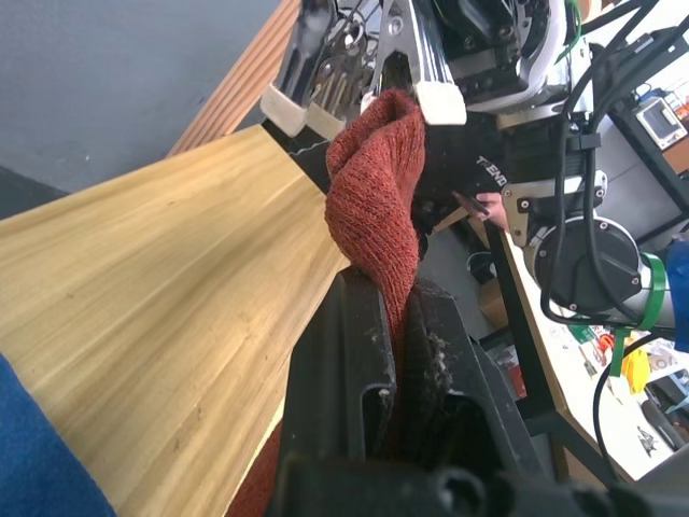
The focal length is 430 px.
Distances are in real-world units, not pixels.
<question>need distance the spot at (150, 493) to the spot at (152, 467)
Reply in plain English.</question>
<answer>The Euclidean distance from the spot at (150, 493) to the spot at (152, 467) measures 1.5 cm.</answer>
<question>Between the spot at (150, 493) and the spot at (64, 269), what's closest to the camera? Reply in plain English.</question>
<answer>Measured from the camera, the closer of the spot at (150, 493) and the spot at (64, 269) is the spot at (150, 493).</answer>
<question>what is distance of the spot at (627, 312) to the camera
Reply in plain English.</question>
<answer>The spot at (627, 312) has a depth from the camera of 27.0 cm.</answer>
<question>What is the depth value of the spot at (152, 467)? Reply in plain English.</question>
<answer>Measured from the camera, the spot at (152, 467) is 26.5 cm away.</answer>
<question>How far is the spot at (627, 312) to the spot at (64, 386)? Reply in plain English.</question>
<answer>The spot at (627, 312) and the spot at (64, 386) are 36.0 cm apart.</answer>
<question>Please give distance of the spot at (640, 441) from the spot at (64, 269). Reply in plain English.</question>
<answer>The spot at (640, 441) and the spot at (64, 269) are 113.6 cm apart.</answer>
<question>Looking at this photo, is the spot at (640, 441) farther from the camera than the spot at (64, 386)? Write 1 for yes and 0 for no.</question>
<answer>1</answer>
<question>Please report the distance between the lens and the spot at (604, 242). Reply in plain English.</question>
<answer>The spot at (604, 242) sits 26.8 cm from the camera.</answer>
